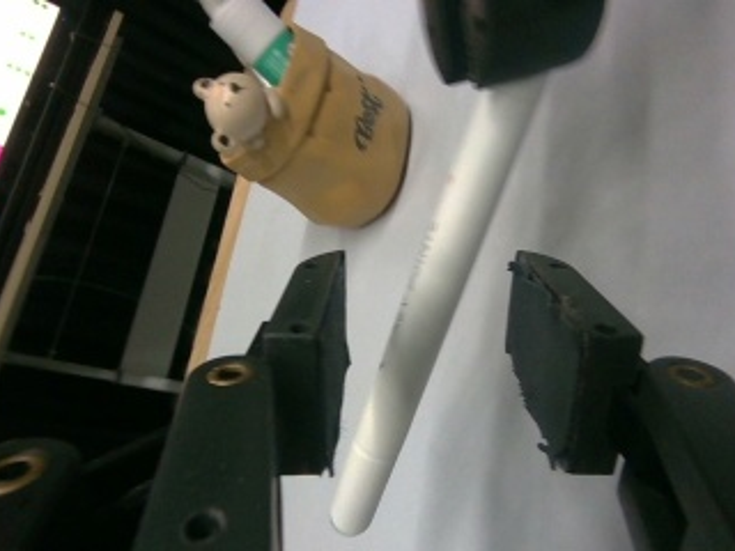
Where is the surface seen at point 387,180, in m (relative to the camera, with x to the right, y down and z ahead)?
(0.010, -0.048, 0.251)

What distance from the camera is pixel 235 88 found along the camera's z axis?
20.6 cm

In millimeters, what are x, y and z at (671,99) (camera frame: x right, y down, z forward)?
(98, -57, 157)

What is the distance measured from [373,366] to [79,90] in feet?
4.778

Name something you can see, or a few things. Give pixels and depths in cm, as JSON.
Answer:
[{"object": "white tube", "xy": [251, 28], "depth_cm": 23.2}, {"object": "holder", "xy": [341, 138], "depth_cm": 23.6}, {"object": "small bear", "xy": [235, 109], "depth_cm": 20.6}]

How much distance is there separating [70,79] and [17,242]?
0.523 metres

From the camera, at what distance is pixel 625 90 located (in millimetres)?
172

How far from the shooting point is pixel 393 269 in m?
0.245

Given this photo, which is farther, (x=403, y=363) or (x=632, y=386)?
(x=403, y=363)

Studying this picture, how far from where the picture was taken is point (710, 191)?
0.139 meters

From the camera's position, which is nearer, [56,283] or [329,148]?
[329,148]

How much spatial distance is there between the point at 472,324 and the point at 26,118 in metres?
1.801

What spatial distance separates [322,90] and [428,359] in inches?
6.30

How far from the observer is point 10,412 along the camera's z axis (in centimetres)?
141.2

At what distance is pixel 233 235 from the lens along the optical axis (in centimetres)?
50.3

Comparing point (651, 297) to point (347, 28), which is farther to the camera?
point (347, 28)

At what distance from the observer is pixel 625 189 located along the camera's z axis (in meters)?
0.160

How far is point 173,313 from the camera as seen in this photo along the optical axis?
1.708 m
